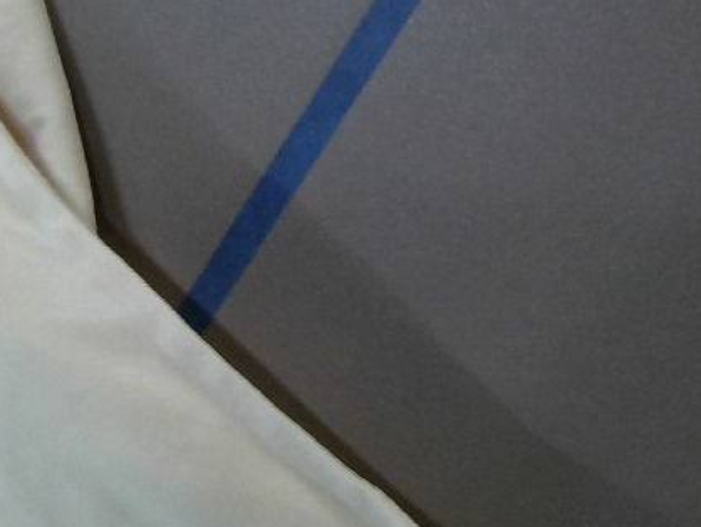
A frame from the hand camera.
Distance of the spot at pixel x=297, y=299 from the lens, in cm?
About 19.0 centimeters.

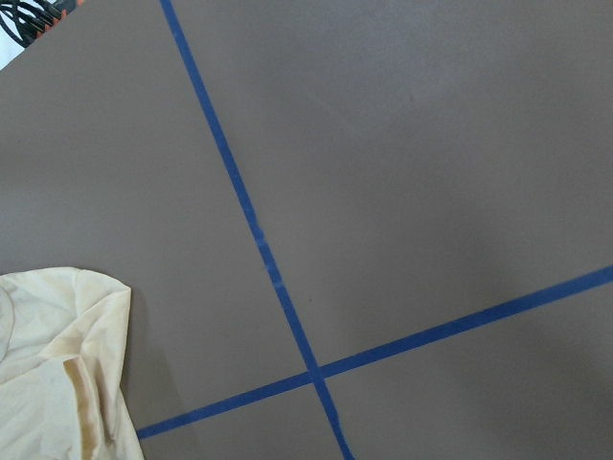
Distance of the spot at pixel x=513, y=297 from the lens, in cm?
About 30.7 centimeters.

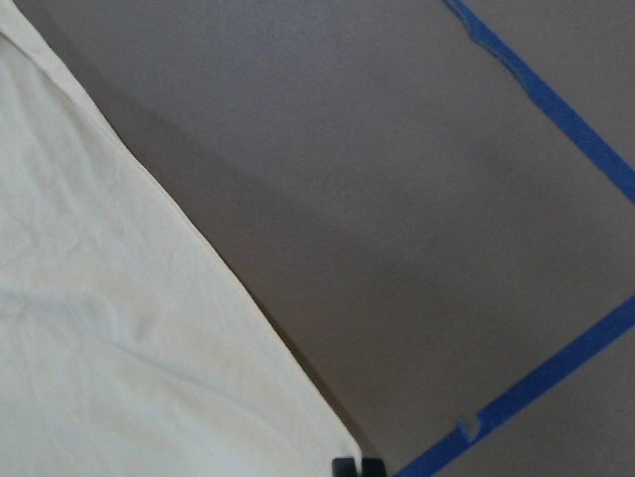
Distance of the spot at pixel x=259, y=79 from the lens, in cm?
About 24.8 centimeters.

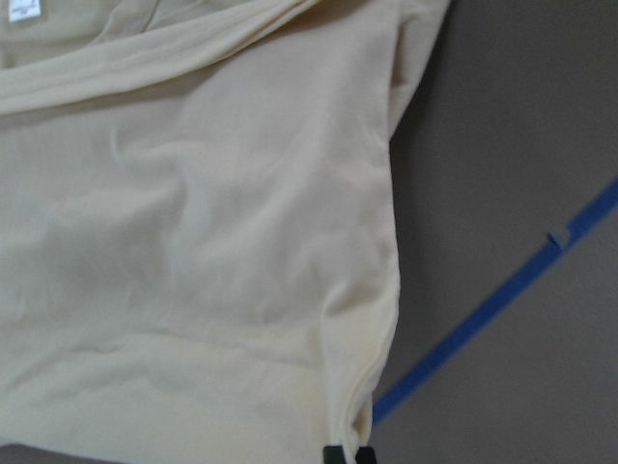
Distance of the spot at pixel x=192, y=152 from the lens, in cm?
About 25.2 centimeters.

